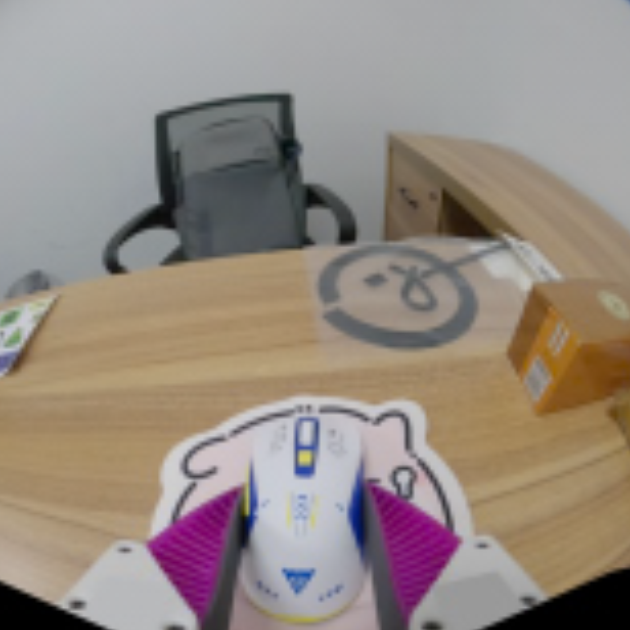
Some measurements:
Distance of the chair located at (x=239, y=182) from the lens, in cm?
87.2 centimeters
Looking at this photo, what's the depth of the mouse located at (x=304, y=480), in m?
0.152 meters
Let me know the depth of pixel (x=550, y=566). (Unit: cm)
13.7 centimeters
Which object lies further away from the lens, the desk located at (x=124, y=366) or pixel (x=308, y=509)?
the desk located at (x=124, y=366)
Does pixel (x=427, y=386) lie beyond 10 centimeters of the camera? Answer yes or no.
yes
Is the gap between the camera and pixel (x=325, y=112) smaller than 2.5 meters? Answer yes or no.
yes
